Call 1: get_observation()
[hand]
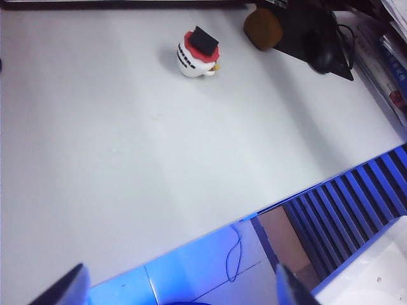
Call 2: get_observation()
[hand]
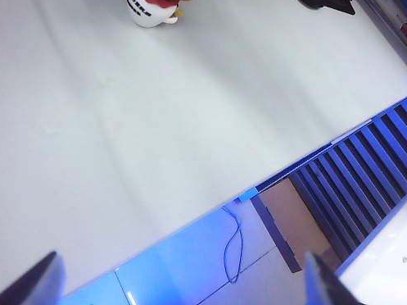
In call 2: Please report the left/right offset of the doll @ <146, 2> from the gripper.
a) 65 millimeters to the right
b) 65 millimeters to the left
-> b) 65 millimeters to the left
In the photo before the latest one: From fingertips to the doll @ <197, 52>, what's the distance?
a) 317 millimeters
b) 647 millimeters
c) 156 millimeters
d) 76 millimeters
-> a) 317 millimeters
